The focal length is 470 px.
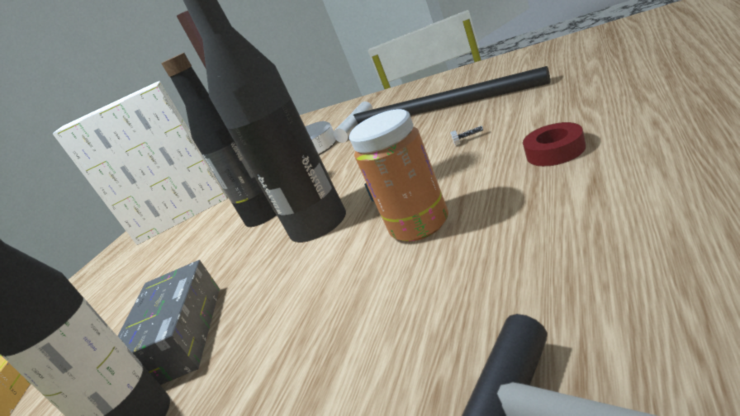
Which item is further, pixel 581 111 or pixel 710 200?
pixel 581 111

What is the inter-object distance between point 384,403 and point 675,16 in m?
0.719

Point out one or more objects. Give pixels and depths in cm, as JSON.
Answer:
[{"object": "box", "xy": [142, 163], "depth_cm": 72.6}, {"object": "bottle", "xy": [218, 145], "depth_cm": 58.8}, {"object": "hammer", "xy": [448, 98], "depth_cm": 72.9}]

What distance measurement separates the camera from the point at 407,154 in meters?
0.417

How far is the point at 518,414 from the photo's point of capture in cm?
24.6

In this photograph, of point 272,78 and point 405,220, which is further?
point 272,78

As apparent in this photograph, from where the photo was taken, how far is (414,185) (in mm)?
428

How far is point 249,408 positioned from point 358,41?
2.187 metres

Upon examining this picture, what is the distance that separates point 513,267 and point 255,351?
0.752ft

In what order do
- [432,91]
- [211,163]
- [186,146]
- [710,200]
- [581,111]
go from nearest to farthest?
[710,200] < [581,111] < [211,163] < [186,146] < [432,91]

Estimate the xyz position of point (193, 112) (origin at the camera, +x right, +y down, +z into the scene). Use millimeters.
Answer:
(-215, -116, 578)

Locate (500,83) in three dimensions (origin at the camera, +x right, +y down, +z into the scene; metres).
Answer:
(0.189, -0.179, 0.685)

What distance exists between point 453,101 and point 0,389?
65.8cm

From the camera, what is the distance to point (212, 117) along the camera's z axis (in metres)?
0.581

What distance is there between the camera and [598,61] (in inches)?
26.31

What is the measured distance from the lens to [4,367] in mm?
495

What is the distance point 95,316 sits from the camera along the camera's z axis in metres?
0.355

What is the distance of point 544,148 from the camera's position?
47.8 centimetres
